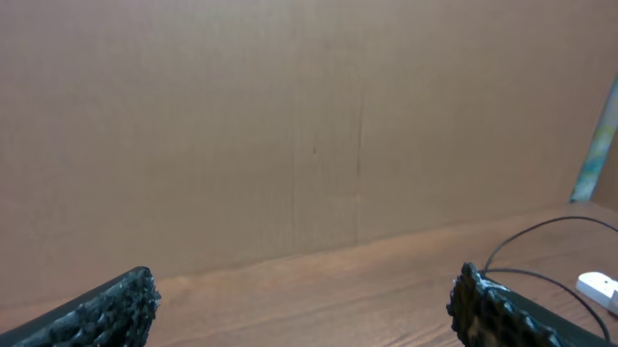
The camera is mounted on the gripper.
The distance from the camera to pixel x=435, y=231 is 0.770 metres.
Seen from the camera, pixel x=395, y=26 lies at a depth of 0.584 metres.
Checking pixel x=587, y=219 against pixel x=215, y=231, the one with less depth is pixel x=215, y=231.
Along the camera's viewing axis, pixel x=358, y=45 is 0.577 metres out.
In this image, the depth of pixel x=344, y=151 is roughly 0.642 metres.
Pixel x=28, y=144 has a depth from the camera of 0.487 metres.
